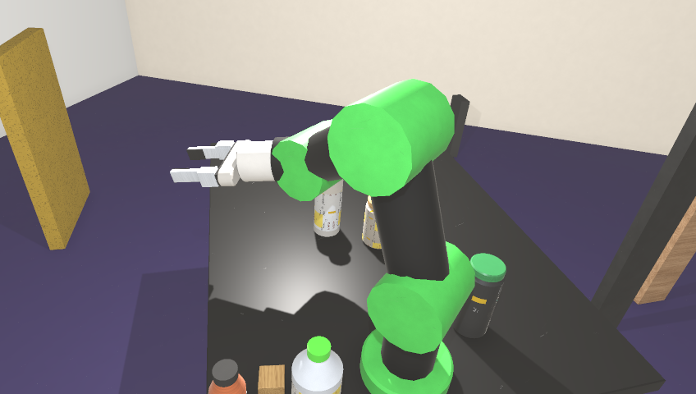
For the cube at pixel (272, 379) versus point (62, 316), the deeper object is point (62, 316).
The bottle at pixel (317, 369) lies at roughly 0.539 metres from the camera.
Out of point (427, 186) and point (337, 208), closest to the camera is point (427, 186).
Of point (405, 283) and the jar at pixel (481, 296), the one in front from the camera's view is point (405, 283).
